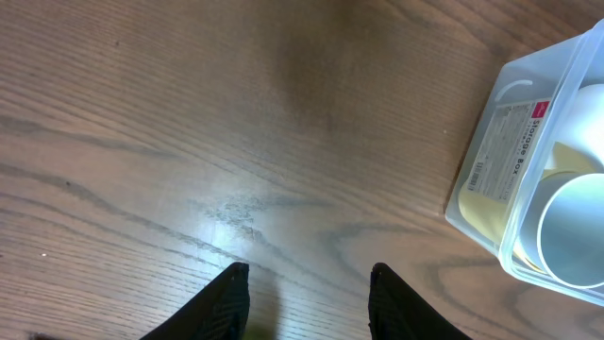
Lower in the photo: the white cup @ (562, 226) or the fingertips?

the fingertips

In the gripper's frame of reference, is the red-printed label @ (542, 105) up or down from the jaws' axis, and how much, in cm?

up 2.3 cm

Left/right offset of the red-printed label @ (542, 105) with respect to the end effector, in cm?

right 15.9 cm

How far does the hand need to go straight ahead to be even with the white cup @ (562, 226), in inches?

approximately 4.0 in

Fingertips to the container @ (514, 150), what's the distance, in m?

approximately 0.196 m

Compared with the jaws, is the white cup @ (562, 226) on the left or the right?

right

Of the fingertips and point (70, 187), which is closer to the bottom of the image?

the fingertips

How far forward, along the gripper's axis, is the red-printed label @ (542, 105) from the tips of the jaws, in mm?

approximately 131 mm

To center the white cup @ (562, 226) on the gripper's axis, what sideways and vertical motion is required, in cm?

right 18.0 cm and down 5.3 cm

